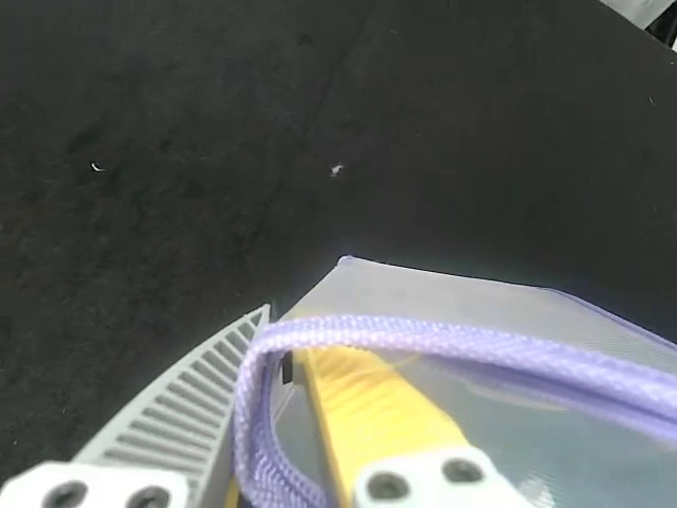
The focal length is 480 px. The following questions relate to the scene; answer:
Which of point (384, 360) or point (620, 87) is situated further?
point (620, 87)

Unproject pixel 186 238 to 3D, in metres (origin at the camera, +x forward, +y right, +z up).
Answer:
(0.290, -0.084, 0.005)

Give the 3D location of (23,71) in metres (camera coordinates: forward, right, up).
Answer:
(0.281, -0.177, 0.103)

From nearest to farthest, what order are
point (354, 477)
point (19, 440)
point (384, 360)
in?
point (354, 477), point (384, 360), point (19, 440)

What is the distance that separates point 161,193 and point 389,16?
18.6cm

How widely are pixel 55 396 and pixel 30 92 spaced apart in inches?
6.96

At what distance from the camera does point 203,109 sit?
0.966ft

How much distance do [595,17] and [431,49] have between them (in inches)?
4.88

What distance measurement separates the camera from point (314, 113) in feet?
1.001

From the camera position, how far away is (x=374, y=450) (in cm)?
8.3

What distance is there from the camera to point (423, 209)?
31.6 centimetres

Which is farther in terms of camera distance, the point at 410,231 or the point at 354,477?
the point at 410,231

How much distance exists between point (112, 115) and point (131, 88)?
0.020 m

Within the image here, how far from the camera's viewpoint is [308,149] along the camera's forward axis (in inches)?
11.96

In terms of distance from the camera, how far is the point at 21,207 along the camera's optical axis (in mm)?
279

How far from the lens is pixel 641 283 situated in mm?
342

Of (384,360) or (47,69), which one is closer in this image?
(384,360)

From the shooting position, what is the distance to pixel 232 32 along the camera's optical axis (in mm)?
299

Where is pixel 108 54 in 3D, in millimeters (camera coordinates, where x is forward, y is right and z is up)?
(287, -130, 114)

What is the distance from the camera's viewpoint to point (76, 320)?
28.1 cm

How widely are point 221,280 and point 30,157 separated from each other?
131 millimetres

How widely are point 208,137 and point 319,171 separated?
0.071m

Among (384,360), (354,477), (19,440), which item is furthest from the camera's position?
(19,440)
